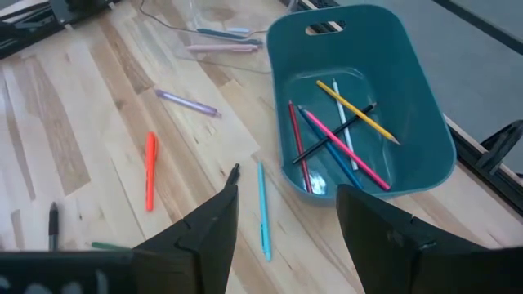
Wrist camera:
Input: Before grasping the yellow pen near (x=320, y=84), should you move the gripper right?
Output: Yes
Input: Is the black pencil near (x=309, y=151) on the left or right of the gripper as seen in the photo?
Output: Easy: right.
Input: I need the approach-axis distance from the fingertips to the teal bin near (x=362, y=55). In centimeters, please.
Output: Around 36.5cm to go.
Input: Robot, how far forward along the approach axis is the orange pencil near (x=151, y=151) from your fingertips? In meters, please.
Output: 0.315m in the pointing direction.
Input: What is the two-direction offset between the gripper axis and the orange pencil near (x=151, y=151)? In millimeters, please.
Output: To line the gripper up with the orange pencil near (x=151, y=151) in its own frame, it should move 195mm to the left and 104mm down.
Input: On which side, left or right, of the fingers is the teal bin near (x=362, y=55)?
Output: Right, as far as I can tell.
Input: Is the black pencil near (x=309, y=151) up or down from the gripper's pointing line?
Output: To aim directly at the black pencil near (x=309, y=151), the end effector must shift, in its own frame, down.
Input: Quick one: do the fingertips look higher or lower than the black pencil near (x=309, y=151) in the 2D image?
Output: The fingertips are lower in the 2D image.
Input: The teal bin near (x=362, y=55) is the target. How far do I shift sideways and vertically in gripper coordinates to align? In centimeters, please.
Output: The in-plane displacement from the gripper axis to the teal bin near (x=362, y=55) amounts to 15.4cm to the right and 4.6cm up.
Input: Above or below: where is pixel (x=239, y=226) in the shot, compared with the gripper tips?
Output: In the shot, pixel (x=239, y=226) is below the gripper tips.
